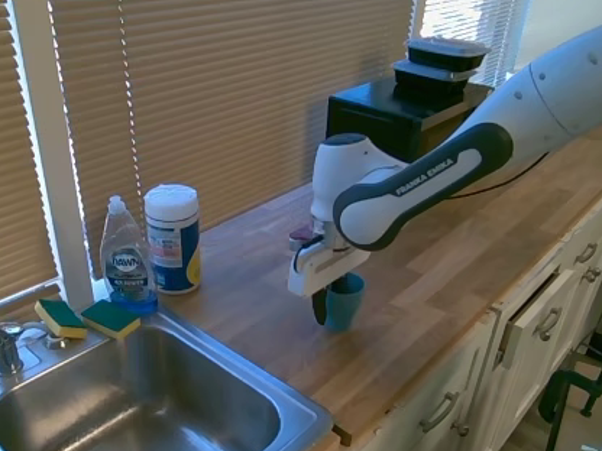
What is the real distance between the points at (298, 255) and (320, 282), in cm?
7.9
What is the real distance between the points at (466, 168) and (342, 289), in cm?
38.5
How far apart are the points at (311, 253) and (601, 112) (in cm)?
43.4
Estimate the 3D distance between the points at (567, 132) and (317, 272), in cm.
41.2
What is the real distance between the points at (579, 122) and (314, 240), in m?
0.403
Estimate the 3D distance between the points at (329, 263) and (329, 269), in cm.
1.0
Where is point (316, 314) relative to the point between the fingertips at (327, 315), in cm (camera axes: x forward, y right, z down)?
-2.2, -2.5, -0.5
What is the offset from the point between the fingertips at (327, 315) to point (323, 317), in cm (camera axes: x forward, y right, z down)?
-3.4, -1.4, -0.1
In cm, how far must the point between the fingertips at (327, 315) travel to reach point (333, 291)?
4.7
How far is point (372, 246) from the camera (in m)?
0.826
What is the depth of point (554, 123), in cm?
68.9
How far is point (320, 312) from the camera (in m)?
1.051
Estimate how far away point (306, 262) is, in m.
0.945
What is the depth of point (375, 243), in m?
0.819
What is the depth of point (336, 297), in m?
1.079
